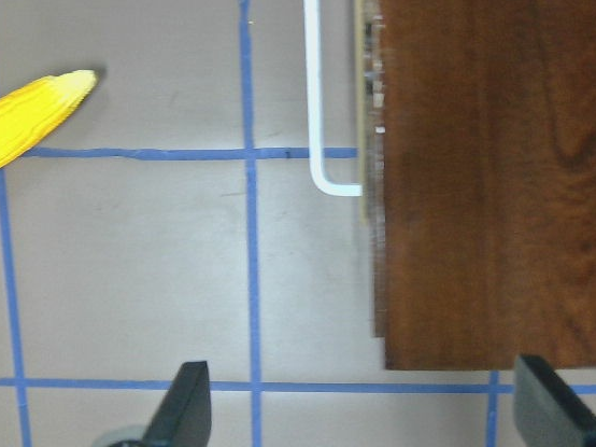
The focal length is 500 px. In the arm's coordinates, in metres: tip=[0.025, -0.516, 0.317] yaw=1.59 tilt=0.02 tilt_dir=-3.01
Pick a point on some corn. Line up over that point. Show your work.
Corn: at (11, 124)
Spot straight below the gripper: (335, 217)
Gap right in the picture ≈ -0.277 m
Gap up in the picture ≈ 0.094 m
Picture right, in the arm's axes = (cos(yaw), sin(yaw)) = (cos(1.59), sin(1.59)) = (-0.019, 1.000)
Picture up, in the arm's axes = (-sin(yaw), cos(yaw)) = (-1.000, -0.019)
Move = gap right × picture right + gap up × picture up = -0.277 × (-0.019, 1.000) + 0.094 × (-1.000, -0.019) = (-0.089, -0.279) m
New position = tip + move = (0.025, -0.516) + (-0.089, -0.279) = (-0.064, -0.795) m
Length of the move = √((-0.089)² + (-0.279)²) = 0.293 m
Lined up to begin with (within 0.02 m)? 0.293 ≥ 0.02, so no
